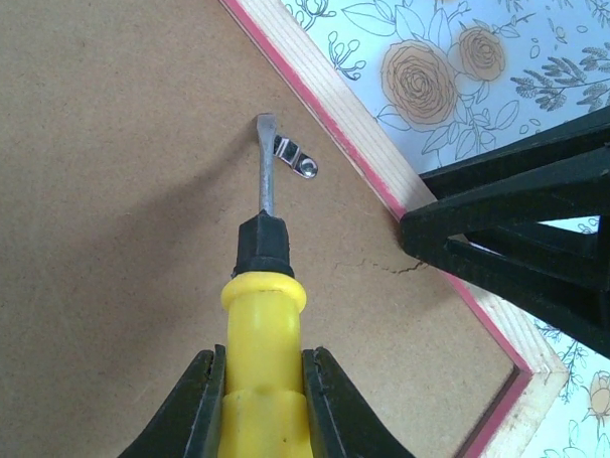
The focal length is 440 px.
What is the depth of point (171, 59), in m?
0.139
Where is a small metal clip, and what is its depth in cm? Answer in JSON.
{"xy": [286, 150], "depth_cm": 14.6}
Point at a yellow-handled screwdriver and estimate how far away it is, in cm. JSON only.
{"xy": [275, 339], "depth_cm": 8.6}
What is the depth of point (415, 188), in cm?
15.6
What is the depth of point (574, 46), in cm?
22.0
